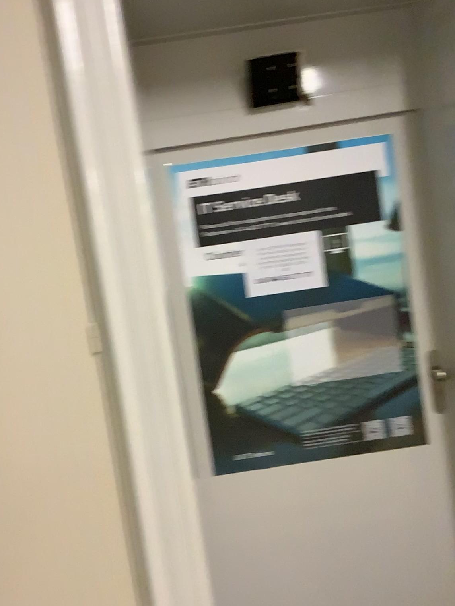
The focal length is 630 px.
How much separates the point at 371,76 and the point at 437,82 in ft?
0.76

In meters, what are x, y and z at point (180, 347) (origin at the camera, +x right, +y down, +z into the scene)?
(-0.13, 0.12, 1.72)

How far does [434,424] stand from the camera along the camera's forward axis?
243cm

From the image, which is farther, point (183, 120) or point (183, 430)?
point (183, 120)

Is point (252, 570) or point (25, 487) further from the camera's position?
point (252, 570)

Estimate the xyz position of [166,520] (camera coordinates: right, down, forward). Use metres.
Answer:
(-0.17, 0.59, 1.73)

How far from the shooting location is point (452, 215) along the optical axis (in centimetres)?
228

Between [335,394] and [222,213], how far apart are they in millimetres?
805

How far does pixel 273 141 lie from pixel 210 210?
1.11ft

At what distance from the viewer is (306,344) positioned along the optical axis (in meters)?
2.38

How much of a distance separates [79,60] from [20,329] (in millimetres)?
731

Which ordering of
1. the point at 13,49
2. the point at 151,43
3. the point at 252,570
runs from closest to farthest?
the point at 13,49
the point at 151,43
the point at 252,570

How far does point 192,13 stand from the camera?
2.04 meters

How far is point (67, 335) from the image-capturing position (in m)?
1.72

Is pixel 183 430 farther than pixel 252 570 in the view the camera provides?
No

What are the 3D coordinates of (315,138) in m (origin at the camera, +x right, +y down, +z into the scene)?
(0.32, -0.60, 2.33)

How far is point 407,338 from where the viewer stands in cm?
239

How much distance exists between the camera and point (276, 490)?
7.94 feet

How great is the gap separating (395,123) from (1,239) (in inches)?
57.5

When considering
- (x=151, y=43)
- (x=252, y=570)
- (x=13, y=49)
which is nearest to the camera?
(x=13, y=49)

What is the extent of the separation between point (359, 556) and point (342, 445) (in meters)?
0.44

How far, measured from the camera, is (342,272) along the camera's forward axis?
237 cm

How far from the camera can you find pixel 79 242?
1712 millimetres
